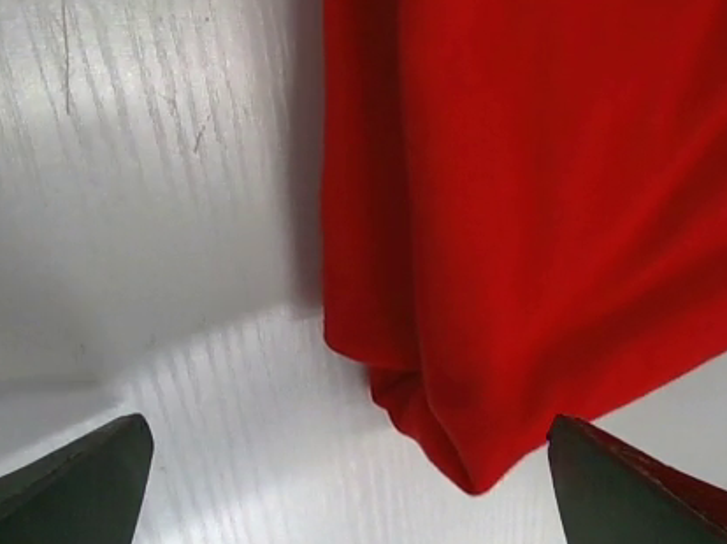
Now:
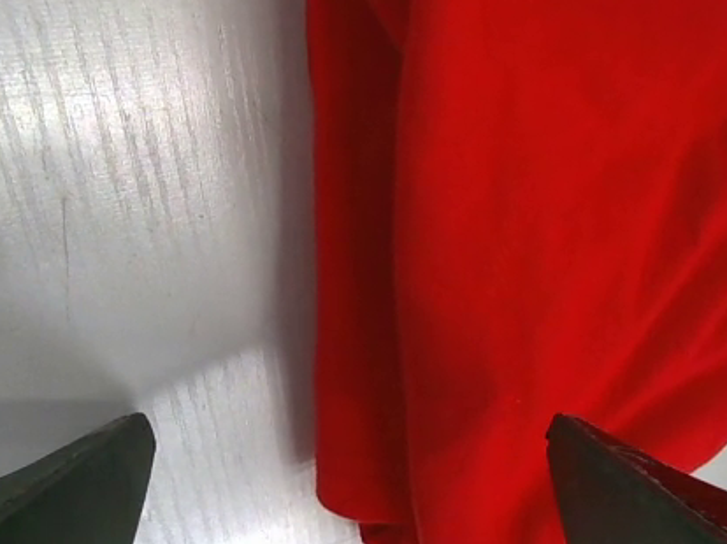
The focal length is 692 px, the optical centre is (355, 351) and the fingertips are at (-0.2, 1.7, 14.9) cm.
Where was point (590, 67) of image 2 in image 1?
out of view
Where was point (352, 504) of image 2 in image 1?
[359, 349]
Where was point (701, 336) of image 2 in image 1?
out of view
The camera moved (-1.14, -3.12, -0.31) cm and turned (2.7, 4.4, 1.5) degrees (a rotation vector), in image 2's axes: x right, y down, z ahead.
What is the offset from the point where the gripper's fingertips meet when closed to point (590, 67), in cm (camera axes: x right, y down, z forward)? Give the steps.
Same point in image 1: out of view, so can't triangulate
Depth ≈ 14.4 cm
Right of the camera = (x - centre x) · depth / focal length = (590 - 355) · 14.4 / 692 = 4.9 cm
Down from the camera = (y - centre y) · depth / focal length = (67 - 351) · 14.4 / 692 = -5.9 cm
Offset = (right, down, depth) - fingertips = (4.9, -5.9, 14.4) - (-0.2, 1.7, 14.9) = (5.1, -7.6, -0.5) cm
Between the fingers? no
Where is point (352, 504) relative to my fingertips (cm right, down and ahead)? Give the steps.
Same point in image 1: (359, 349)
Lens distortion: small
Corrected for the turn = (359, 349) rotated by (-2.7, -4.4, -1.5) degrees = (306, 382)
Shift in y = 382 - 504 = -122 px
Pixels from centre = 382 - 351 = 31 px
Depth = (focal length · move down - pixels from centre · move ahead) / shift = (692 · (-3.12) - 31 · (-0.31)) / (-122) = (-2159.04 - (-9.61)) / (-122) = -2149.43 / (-122) = 17.6 cm
Right of the camera = (x - centre x) · depth / focal length = (352 - 355) · 17.6 / 692 = -0.1 cm
Down from the camera = (y - centre y) · depth / focal length = (504 - 351) · 17.6 / 692 = 3.9 cm
Offset = (right, down, depth) - fingertips = (-0.1, 3.9, 17.6) - (-0.2, 1.7, 14.9) = (0.1, 2.2, 2.7) cm
Between the fingers? no
